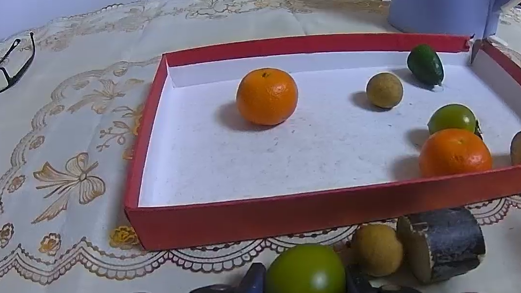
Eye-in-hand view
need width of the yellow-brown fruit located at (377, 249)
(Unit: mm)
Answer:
About 24 mm across.
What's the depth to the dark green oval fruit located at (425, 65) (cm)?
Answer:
It's 30.5 cm away.
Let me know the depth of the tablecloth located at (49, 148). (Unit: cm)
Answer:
The tablecloth located at (49, 148) sits about 24.6 cm away.
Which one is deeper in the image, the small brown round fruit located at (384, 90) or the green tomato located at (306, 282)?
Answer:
The small brown round fruit, it's more distant.
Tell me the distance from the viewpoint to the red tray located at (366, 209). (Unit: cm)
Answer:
18.7 cm or so.
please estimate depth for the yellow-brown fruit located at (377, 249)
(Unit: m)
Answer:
Around 0.163 m.
